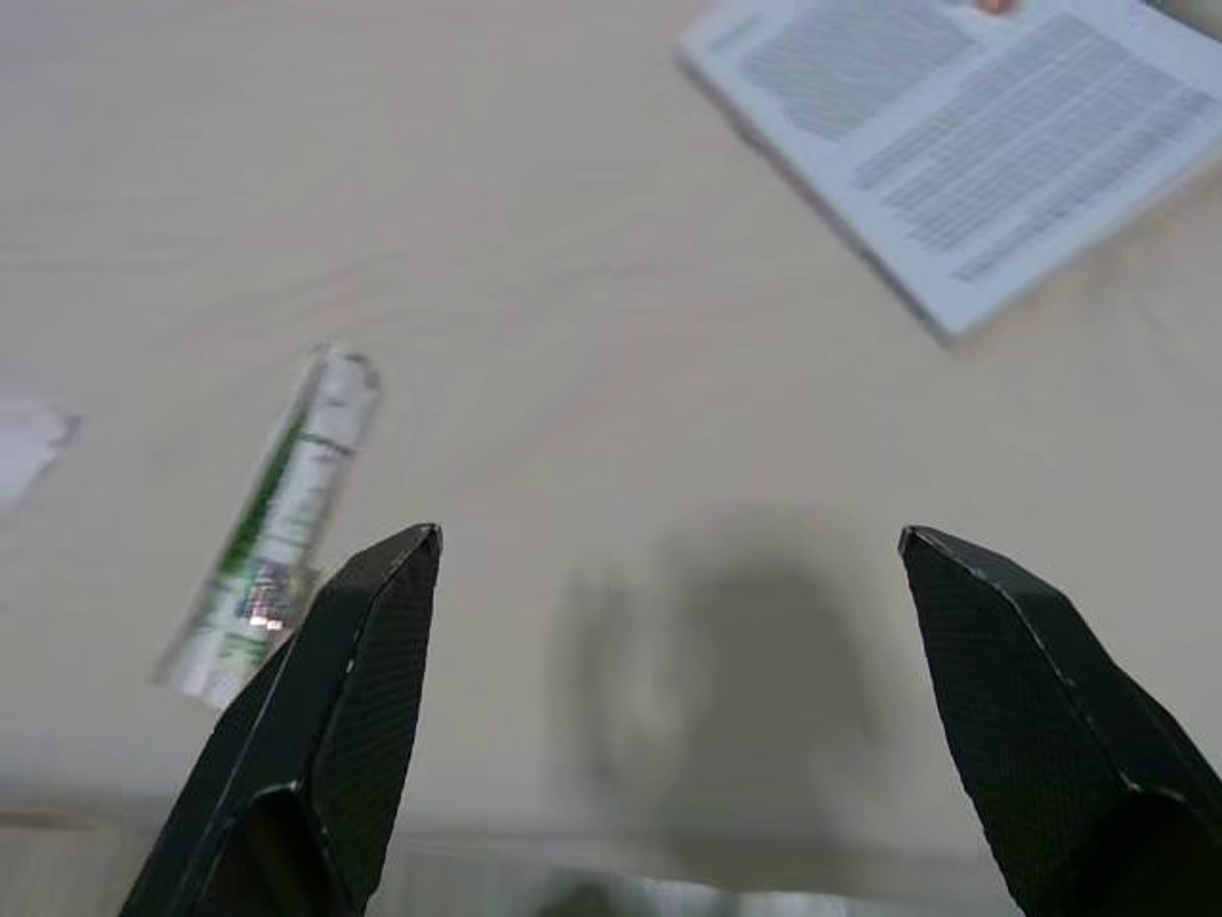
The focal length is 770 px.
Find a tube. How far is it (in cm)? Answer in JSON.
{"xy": [279, 516], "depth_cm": 30.0}
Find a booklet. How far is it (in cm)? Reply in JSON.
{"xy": [976, 134], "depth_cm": 29.9}
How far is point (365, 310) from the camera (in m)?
0.33
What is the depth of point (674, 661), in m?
0.26
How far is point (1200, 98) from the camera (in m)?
0.28
